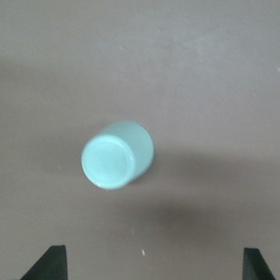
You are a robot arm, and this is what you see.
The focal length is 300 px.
Are the gripper fingertips closer than 10cm to the mint-green cup at [117, 154]? -> nope
